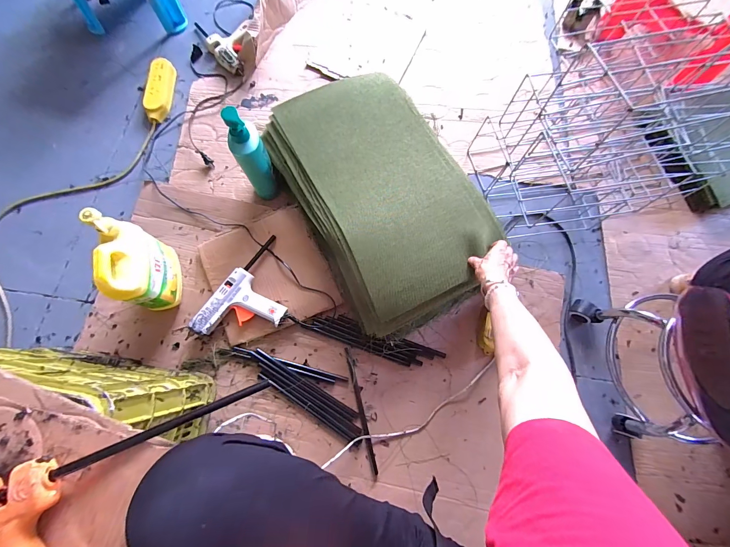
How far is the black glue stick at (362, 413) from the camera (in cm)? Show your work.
Edge pixels: (348, 347), (376, 478)
True size ≈ 29.5 cm
Size in pixels = √((376 - 348)² + (478 - 347)²) = 134 px
Focal length ≈ 310 px
Distance from the camera = focal length · true size / size in pixels = 310 · 29.5 / 134 = 68.2 cm
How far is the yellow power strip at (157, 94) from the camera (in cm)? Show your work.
Edge pixels: (165, 58), (152, 123)
True size ≈ 18.9 cm
Size in pixels = √((165 - 152)² + (123 - 58)²) = 66 px
Distance from the camera = focal length · true size / size in pixels = 310 · 18.9 / 66 = 88.8 cm
